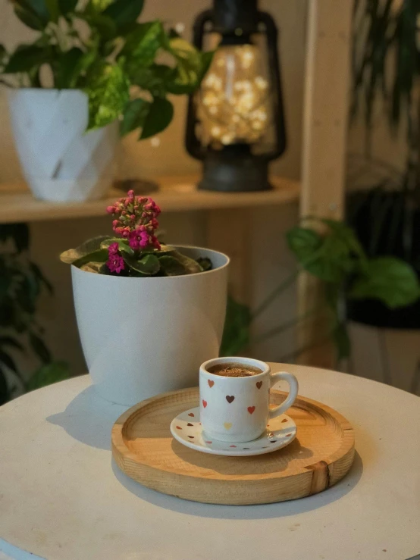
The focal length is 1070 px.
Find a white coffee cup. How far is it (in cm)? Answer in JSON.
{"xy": [239, 400], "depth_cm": 99.2}
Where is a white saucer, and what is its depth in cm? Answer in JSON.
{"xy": [257, 446], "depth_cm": 98.9}
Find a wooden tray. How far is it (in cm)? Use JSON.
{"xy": [232, 474], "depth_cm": 95.3}
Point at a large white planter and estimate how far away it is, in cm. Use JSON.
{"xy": [150, 328], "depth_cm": 108.9}
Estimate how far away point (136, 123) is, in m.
1.567
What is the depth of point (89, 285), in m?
1.099
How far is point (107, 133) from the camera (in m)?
1.581
